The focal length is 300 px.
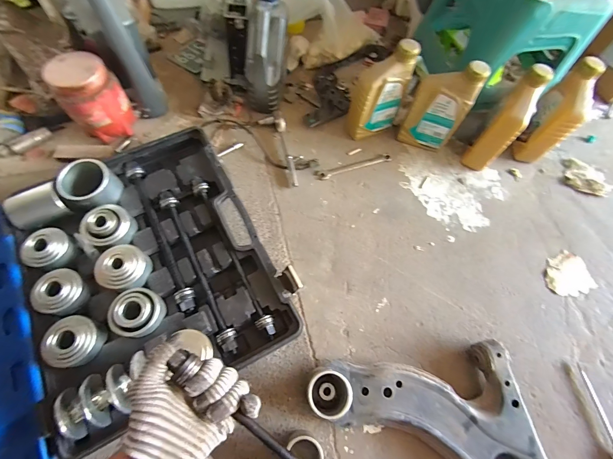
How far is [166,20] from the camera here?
878 millimetres

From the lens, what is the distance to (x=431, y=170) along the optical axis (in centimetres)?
74.1

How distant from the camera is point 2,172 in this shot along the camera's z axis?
0.66 metres

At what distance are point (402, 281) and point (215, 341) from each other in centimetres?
37.9

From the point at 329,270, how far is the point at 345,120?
0.39 m

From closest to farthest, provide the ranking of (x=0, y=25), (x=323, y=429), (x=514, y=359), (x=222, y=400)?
(x=222, y=400)
(x=323, y=429)
(x=514, y=359)
(x=0, y=25)

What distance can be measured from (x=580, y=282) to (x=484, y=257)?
20.0cm

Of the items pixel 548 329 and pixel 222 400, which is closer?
pixel 222 400

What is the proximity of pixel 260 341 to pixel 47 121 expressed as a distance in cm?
69.1

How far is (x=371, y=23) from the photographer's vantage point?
3.221 ft

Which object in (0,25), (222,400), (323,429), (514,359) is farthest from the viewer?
(0,25)

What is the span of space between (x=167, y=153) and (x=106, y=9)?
266 millimetres

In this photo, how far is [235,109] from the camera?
773 millimetres

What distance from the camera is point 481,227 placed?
27.04 inches

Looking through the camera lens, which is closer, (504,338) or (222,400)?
(222,400)

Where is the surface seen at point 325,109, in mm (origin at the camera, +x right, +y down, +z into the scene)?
(50, -317, 791)

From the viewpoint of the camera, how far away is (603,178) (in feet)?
2.42

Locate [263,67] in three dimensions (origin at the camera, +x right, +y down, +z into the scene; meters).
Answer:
(-0.094, -0.358, 0.662)

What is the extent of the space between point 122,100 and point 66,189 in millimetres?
239

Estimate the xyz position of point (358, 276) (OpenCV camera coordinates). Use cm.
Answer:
(10.6, 9.7, 61.5)

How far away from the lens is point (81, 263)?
1.844ft

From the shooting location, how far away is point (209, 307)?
1.764 ft
